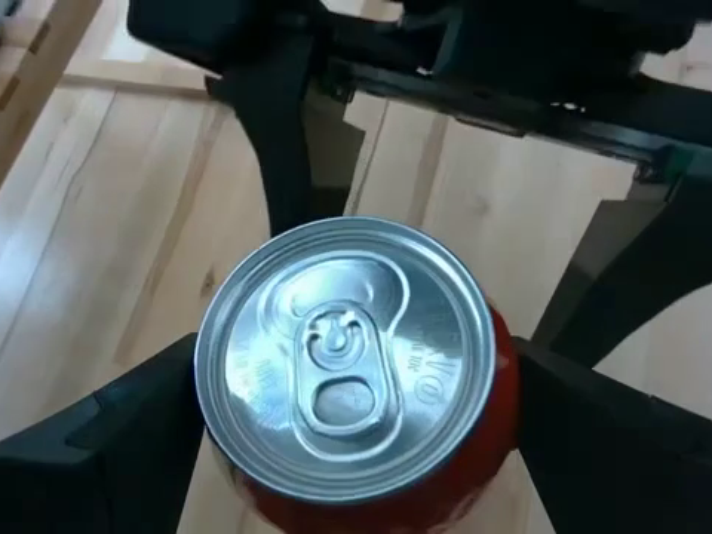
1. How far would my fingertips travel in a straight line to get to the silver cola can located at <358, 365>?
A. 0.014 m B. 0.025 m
B.
